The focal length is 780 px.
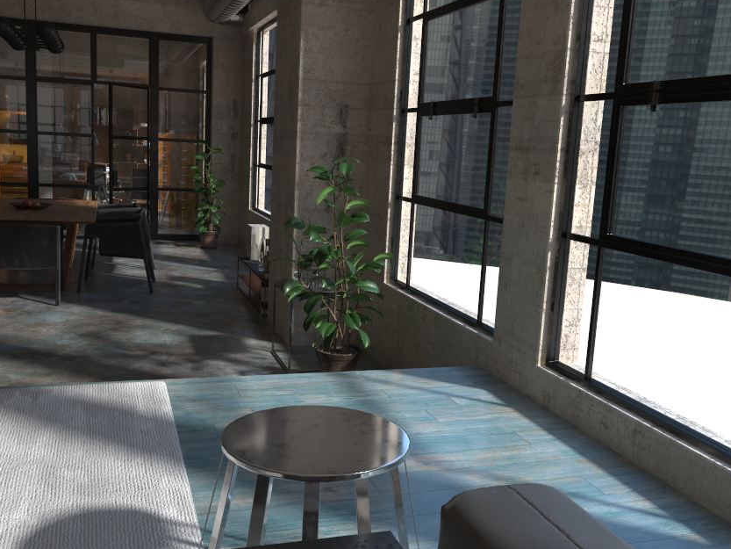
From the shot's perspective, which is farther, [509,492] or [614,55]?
[614,55]

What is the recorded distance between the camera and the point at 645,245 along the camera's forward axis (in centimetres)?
308

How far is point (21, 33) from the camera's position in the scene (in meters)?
7.80

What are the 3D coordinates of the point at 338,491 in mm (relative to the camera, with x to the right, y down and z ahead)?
(-93, 742, 2657)

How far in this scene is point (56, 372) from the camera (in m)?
5.30

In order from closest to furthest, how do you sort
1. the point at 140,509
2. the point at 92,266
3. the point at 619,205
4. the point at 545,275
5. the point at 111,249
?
the point at 140,509, the point at 619,205, the point at 545,275, the point at 111,249, the point at 92,266

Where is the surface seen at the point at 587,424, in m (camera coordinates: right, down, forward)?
(0.96, 0.65, 3.34)

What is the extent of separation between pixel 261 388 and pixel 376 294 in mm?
1844

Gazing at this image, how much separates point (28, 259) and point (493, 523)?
7.01 metres

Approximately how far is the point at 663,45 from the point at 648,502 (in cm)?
171

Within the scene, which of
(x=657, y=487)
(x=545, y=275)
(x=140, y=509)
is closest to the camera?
(x=140, y=509)

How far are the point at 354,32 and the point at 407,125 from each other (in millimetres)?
1003

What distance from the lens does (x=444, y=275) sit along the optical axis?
495cm

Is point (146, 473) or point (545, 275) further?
point (545, 275)

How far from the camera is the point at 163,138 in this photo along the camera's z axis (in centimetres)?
1201

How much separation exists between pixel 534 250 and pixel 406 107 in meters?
2.18

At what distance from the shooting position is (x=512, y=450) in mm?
3108

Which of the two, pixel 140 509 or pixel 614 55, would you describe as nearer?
pixel 140 509

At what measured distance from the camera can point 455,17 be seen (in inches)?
189

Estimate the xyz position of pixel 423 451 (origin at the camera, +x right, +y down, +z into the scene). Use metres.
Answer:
(0.23, 0.70, 3.04)

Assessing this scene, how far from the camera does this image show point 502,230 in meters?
4.08

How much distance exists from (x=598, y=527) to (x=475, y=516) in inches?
6.4

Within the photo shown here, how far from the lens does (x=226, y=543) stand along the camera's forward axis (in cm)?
228
